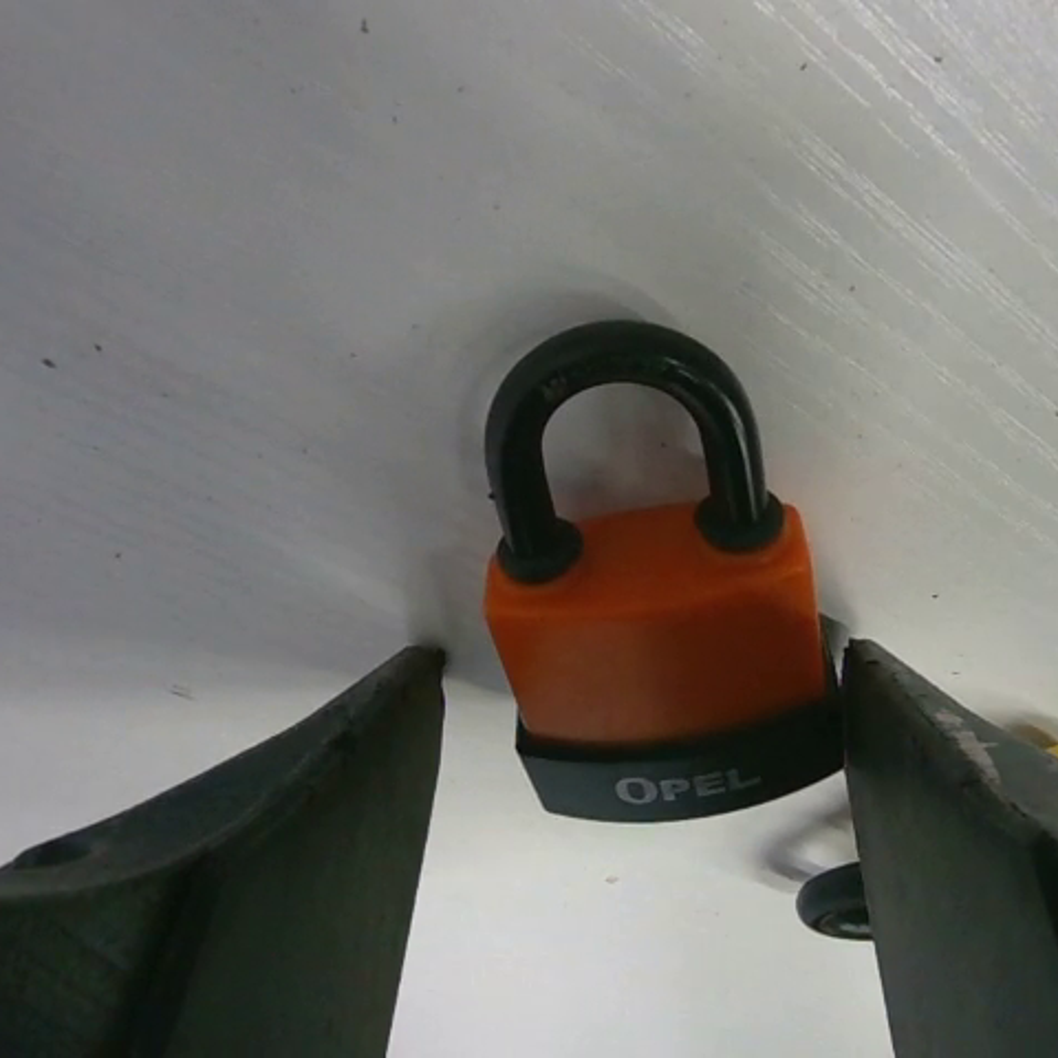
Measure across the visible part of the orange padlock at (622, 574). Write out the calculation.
True size ≈ 4.0 cm
Endpoints: (486, 602), (805, 538)
Size in the image = √((805 − 486)² + (602 − 538)²) = 325 px
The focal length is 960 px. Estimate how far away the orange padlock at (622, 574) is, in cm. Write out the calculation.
Distance = focal length × true size / size in the image = 960 × 4.0 / 325 = 11.8 cm
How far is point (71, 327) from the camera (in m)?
0.105
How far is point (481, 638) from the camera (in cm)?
14.5
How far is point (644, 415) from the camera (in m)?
0.117
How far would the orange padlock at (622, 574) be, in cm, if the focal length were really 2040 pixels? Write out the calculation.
Distance = focal length × true size / size in the image = 2040 × 4.0 / 325 = 25.1 cm
